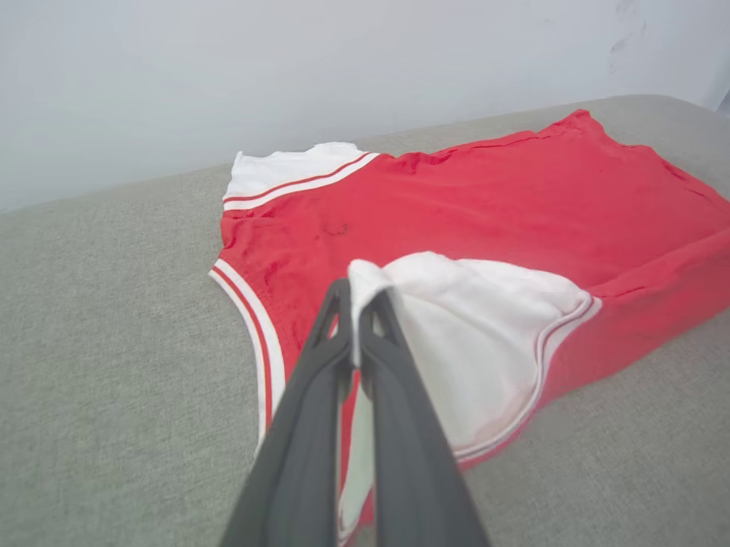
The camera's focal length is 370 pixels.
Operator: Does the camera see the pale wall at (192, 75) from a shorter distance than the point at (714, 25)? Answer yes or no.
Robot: Yes.
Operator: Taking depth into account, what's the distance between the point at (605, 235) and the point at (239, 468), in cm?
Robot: About 30.5 centimeters.
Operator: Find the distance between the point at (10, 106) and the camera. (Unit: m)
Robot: About 0.440 meters.
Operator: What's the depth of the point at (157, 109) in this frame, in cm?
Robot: About 49.9 centimeters.
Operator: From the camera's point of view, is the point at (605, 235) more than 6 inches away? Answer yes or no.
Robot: Yes.
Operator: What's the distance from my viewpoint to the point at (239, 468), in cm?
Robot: About 19.0 centimeters.
